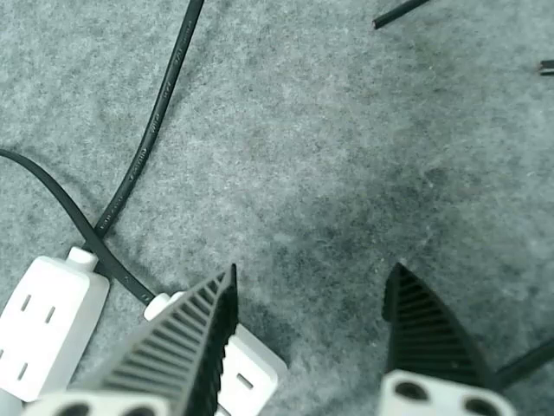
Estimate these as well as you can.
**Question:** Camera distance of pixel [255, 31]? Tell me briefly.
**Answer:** The distance from the camera to pixel [255, 31] is 0.174 meters.

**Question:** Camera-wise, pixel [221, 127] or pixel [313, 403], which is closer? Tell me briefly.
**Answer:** Of the two, pixel [221, 127] and pixel [313, 403], the one nearest the camera is pixel [313, 403].

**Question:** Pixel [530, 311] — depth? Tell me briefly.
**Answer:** The distance between the lens and pixel [530, 311] is 0.136 meters.

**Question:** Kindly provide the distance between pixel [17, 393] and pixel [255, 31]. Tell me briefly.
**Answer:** The segment joining pixel [17, 393] and pixel [255, 31] has a length of 0.173 meters.

